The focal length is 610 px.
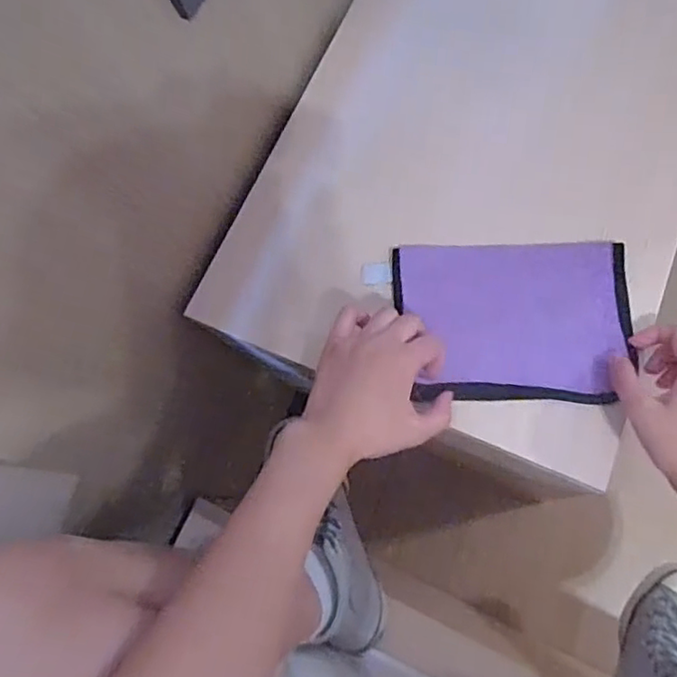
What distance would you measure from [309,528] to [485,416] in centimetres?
18.5

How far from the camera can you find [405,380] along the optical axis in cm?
46.8

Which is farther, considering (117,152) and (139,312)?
(139,312)

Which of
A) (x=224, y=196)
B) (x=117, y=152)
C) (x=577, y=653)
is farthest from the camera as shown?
(x=577, y=653)

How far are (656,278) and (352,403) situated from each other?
288 mm

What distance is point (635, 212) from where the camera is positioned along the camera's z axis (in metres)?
0.53

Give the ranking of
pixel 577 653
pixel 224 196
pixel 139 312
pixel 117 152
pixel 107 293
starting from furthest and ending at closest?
1. pixel 577 653
2. pixel 224 196
3. pixel 139 312
4. pixel 107 293
5. pixel 117 152

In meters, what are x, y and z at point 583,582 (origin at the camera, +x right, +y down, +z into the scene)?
(0.370, 0.362, 0.941)

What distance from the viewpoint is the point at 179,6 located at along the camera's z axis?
0.43 meters

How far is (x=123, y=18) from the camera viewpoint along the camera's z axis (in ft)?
1.29

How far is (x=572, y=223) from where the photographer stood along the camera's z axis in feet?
1.81

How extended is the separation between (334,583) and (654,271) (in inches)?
16.19

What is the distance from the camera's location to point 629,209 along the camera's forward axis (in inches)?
21.08

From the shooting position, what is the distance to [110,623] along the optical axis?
348 millimetres

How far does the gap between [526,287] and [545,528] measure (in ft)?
1.90

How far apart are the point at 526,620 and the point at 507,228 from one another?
67.0cm

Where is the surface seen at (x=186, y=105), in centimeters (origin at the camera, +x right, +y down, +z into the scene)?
(-12.4, -19.1, 48.4)

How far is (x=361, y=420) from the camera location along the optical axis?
446 mm

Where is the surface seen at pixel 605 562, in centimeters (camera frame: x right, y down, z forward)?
(40.1, 33.1, 93.1)

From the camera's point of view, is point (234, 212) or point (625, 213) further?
point (234, 212)

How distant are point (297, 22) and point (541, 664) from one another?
3.070ft

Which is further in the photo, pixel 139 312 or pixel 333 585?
pixel 333 585

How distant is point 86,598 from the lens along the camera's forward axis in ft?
1.15
